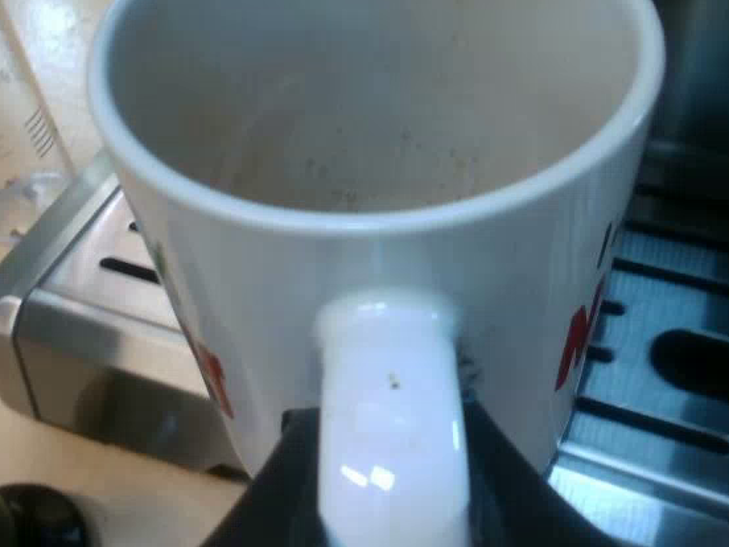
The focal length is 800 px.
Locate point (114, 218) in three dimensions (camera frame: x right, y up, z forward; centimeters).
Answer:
(-7.9, 1.7, 25.9)

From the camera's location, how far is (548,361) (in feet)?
0.442

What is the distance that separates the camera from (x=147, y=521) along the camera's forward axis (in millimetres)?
249

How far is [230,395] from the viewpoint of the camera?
14.1 cm

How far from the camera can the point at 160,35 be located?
0.131 meters

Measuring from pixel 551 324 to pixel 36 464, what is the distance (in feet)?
0.663

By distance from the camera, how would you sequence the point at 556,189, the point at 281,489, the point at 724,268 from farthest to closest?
the point at 724,268, the point at 556,189, the point at 281,489

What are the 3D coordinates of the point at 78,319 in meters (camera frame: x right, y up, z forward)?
(-0.081, -0.013, 0.233)

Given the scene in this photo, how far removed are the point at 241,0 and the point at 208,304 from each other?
0.183ft

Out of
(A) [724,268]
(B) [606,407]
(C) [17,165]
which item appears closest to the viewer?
(B) [606,407]

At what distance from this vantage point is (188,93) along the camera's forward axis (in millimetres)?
140

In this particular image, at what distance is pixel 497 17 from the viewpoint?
148 millimetres

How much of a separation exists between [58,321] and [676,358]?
0.171 metres

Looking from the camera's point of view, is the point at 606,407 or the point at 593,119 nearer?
the point at 593,119

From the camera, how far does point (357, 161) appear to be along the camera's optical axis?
173mm

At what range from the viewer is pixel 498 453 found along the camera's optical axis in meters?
0.087

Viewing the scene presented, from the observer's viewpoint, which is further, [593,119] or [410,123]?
[410,123]

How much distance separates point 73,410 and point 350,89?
0.145 metres

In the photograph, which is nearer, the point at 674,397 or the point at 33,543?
the point at 674,397

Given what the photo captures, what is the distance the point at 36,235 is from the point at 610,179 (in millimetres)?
204

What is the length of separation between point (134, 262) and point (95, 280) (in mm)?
12

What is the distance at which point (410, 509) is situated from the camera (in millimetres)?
82

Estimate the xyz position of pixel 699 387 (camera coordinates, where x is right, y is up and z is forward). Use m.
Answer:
(0.088, -0.030, 0.212)
